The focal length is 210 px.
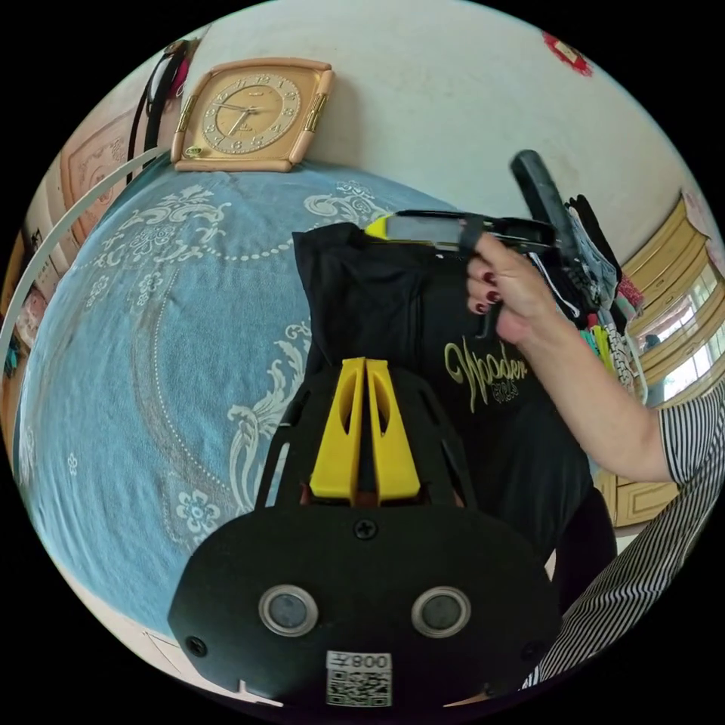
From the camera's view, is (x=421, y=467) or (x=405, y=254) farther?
(x=405, y=254)

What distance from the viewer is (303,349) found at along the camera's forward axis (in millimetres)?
254

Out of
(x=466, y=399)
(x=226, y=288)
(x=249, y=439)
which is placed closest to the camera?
(x=249, y=439)

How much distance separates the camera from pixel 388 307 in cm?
31.6

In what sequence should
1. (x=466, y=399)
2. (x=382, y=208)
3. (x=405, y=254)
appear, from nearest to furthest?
(x=466, y=399) → (x=405, y=254) → (x=382, y=208)

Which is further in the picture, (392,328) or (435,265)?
(435,265)

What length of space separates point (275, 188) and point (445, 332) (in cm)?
53.6

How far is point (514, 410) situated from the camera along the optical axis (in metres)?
0.341

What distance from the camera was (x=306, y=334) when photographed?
0.864 ft

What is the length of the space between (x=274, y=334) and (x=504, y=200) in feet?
3.794

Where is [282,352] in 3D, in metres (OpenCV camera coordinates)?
(-0.101, -0.020, 0.243)

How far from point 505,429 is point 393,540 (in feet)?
1.193

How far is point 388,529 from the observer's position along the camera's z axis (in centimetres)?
4.7

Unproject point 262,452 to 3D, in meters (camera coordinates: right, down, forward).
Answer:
(-0.105, 0.084, 0.189)

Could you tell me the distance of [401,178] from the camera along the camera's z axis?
0.643 metres

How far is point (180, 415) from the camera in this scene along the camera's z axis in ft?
0.559

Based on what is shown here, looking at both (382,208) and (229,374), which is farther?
(382,208)

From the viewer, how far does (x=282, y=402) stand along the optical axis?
0.219 meters

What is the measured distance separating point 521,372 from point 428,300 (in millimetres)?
267

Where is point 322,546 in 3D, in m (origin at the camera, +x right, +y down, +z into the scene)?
(-0.012, 0.045, 0.042)

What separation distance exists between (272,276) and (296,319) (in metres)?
0.087

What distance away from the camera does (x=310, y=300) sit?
26.8 centimetres

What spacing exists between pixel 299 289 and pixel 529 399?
19.03 inches
